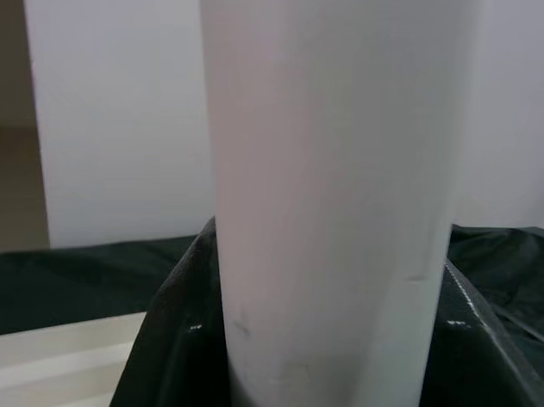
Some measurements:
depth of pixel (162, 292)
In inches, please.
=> 2.5
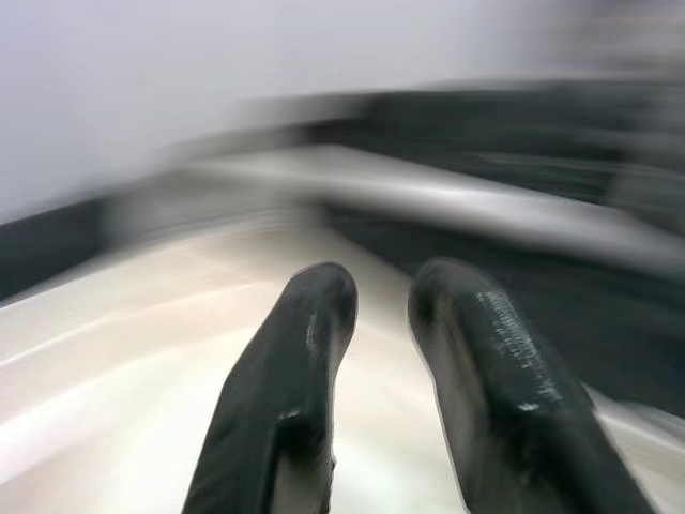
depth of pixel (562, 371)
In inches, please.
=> 2.4
